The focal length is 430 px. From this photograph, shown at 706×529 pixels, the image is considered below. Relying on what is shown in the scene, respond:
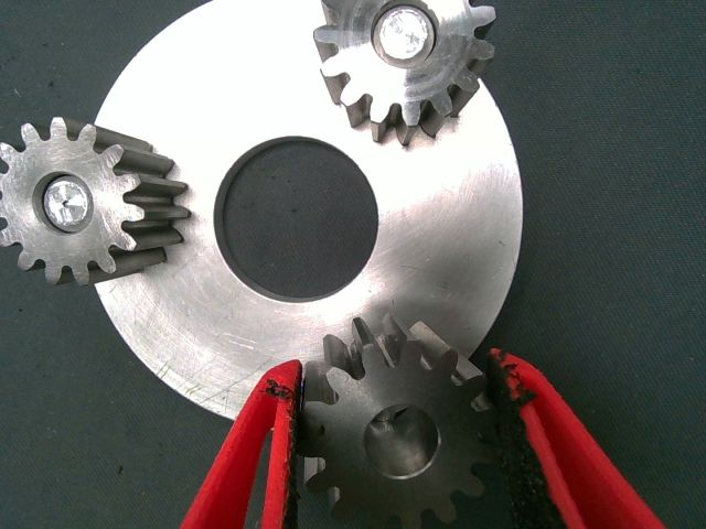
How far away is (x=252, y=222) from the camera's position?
135 millimetres

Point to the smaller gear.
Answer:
[399,434]

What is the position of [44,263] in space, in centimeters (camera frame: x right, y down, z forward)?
(-8.2, 0.1, 10.9)

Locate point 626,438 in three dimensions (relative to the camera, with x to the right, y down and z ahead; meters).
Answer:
(0.089, 0.060, 0.139)

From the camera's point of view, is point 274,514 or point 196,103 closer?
point 274,514

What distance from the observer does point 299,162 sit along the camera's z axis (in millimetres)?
133

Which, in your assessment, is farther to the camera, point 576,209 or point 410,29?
point 576,209

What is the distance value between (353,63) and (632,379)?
0.13 m

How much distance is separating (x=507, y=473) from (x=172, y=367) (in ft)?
0.34

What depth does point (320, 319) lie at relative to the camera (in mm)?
132

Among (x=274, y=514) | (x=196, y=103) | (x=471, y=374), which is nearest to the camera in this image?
(x=274, y=514)

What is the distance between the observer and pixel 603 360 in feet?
0.45

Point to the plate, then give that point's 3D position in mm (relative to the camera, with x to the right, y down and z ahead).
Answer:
(463, 265), at (32, 2, 130)

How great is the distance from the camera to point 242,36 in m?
0.12

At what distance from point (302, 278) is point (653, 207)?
114 mm

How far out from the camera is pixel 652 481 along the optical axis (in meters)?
0.14

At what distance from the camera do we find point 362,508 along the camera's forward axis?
84 millimetres

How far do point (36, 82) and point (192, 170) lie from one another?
0.06 m

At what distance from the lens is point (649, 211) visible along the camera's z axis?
13.4 cm
